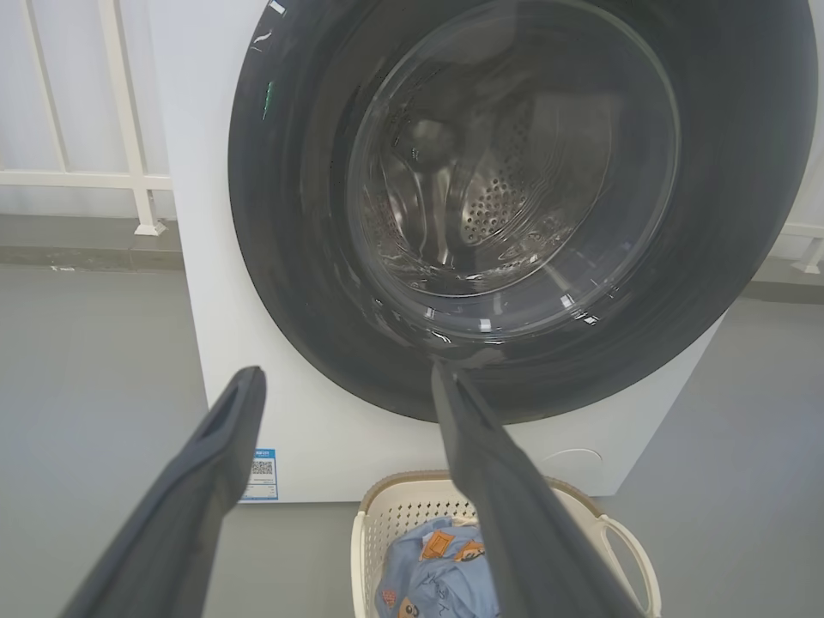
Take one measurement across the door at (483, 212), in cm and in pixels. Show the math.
Physical span ≈ 46.6 cm
Endpoints: (232, 212), (789, 212)
Span in the image = 789 - 232 = 557 px
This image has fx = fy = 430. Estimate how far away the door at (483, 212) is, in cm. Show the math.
Distance = focal length × physical span / span in the image = 430 × 46.6 / 557 = 36.0 cm
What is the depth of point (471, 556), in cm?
43.2
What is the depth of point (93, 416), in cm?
69.3
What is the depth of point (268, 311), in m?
0.39
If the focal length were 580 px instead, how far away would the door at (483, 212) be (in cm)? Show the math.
Distance = focal length × physical span / span in the image = 580 × 46.6 / 557 = 48.5 cm
